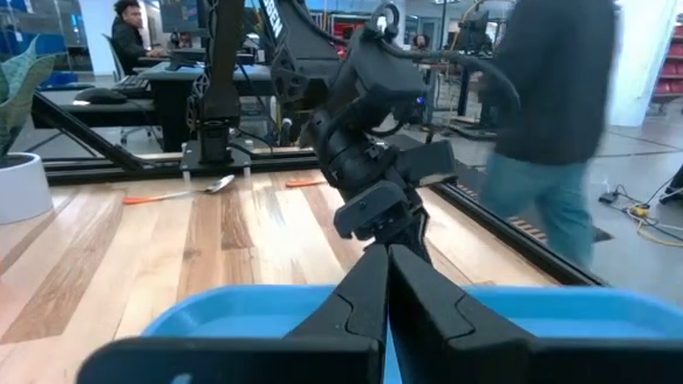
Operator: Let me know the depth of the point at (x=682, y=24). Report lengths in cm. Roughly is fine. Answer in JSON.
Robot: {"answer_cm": 427}
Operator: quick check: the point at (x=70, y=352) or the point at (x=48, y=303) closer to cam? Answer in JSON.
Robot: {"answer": "point at (x=70, y=352)"}
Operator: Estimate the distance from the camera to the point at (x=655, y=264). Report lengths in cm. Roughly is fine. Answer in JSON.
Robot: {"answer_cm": 210}
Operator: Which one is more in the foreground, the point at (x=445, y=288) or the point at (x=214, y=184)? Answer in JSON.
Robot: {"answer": "point at (x=445, y=288)"}
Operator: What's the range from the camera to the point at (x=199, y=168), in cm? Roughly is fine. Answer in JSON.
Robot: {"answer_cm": 70}
